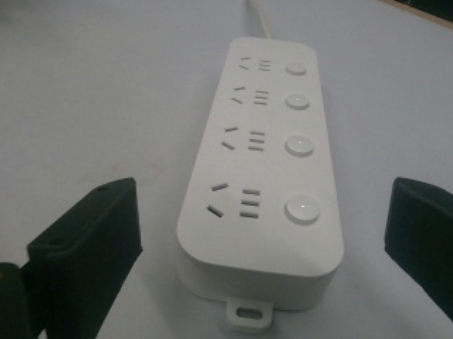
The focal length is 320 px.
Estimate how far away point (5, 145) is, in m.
0.189
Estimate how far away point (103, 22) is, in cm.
32.5
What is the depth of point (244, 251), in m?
0.118
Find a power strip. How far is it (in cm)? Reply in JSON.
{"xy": [260, 238], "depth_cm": 12.3}
